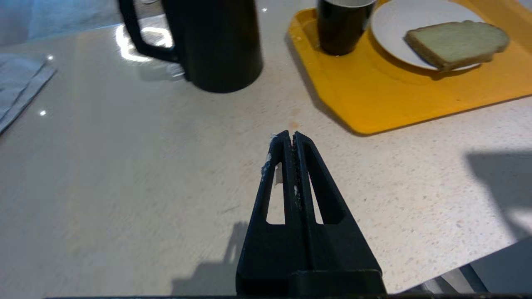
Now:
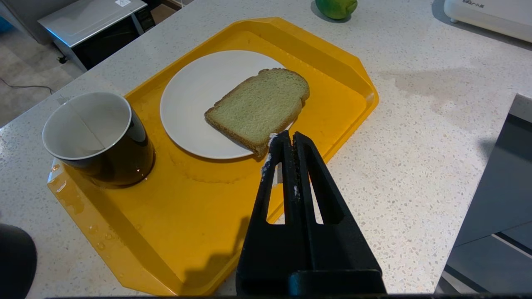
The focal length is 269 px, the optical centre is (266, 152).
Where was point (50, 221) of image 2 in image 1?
[113, 194]
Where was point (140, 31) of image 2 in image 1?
hidden
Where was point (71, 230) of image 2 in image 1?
[132, 202]
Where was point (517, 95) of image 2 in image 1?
out of view
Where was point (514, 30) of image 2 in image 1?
out of view
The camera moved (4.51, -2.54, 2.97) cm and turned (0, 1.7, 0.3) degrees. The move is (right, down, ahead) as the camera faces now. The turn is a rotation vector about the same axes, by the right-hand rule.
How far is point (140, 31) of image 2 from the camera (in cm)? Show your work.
Match in image 1: hidden, so can't triangulate
Depth by eye ≈ 169.8 cm
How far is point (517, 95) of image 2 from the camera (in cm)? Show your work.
Match in image 1: out of view, so can't triangulate
Depth by eye ≈ 41.8 cm
